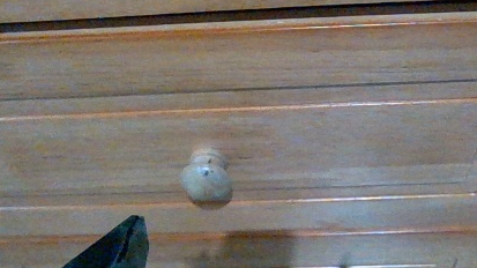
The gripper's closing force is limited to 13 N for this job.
**Looking at the picture, what's the actual width of the knob at column 205, row 179? I need it in millimeters. A rough figure will do. Leave out the unit.**
26

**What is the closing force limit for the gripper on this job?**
The gripper's closing force is limited to 13 N.

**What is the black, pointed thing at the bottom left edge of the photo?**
Probably part of the gripper

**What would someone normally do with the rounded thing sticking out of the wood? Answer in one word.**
Pull

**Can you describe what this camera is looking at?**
The camera is facing the front of a piece of wooden furniture with horizontal panels and edges. A single round wooden knob sticks out near the middle, and a dark shape, probably part of the gripper, pokes in at the lower left.

